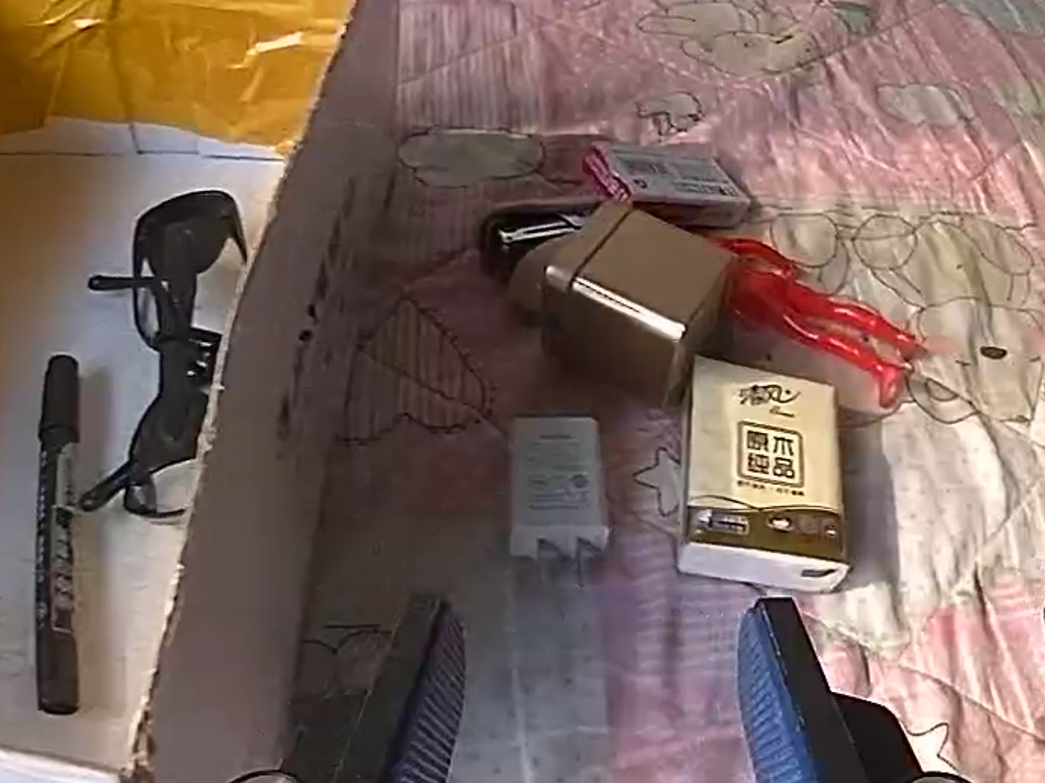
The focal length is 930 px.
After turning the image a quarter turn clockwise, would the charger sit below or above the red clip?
above
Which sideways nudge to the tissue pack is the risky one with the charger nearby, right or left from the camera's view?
left
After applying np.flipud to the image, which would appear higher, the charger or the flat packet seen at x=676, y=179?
the charger
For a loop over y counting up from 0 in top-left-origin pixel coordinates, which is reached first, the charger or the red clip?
the red clip
